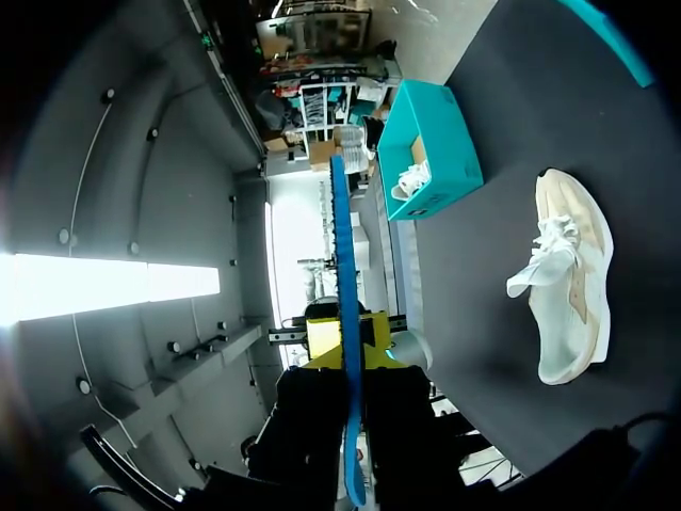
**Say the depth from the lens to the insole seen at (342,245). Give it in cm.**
8.3 cm

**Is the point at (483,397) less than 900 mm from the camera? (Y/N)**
Y

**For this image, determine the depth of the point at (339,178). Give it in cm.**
9.6 cm

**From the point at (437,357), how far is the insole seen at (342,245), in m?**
0.830 m

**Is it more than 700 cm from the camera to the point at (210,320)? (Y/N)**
N

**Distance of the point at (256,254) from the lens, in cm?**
477.3 cm

